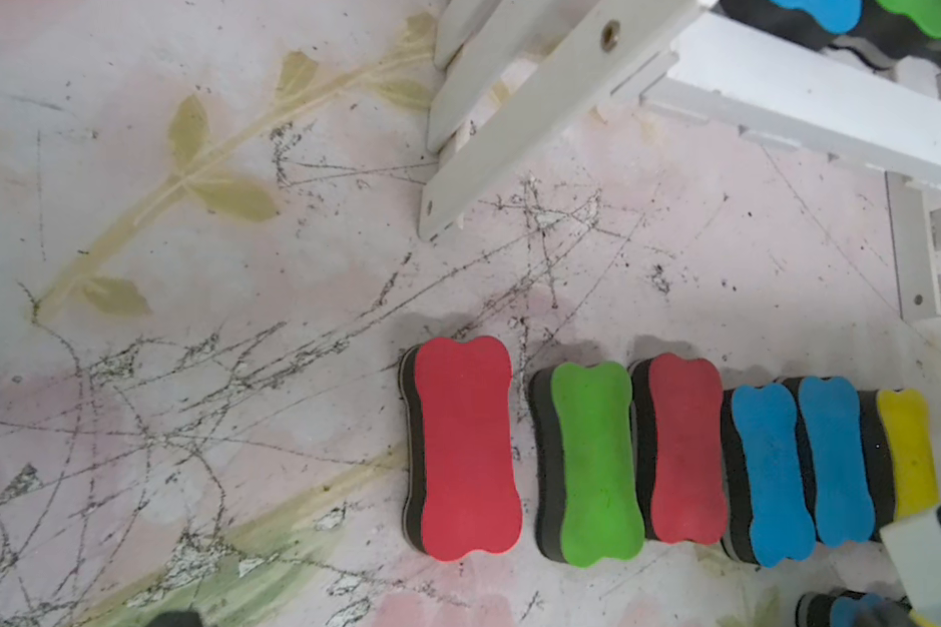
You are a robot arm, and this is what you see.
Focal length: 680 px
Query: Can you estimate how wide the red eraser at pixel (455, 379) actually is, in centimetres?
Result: 4 cm
